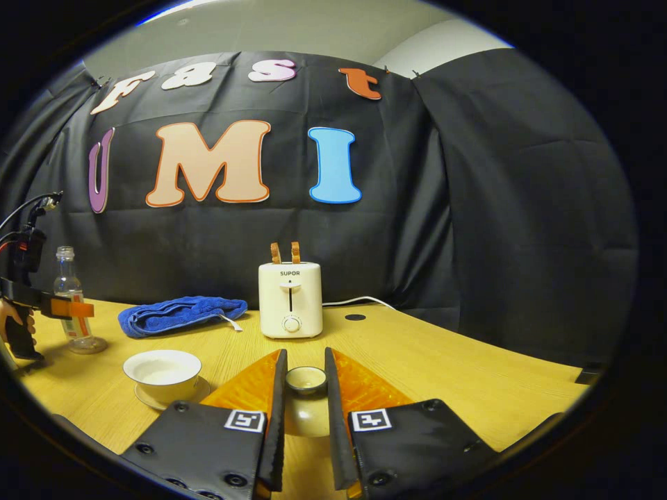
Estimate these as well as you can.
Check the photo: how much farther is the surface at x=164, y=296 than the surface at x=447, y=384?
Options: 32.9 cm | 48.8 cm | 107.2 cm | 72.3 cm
32.9 cm
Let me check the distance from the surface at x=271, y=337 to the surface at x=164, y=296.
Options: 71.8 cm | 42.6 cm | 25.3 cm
42.6 cm
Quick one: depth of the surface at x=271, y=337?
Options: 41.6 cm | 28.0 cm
41.6 cm
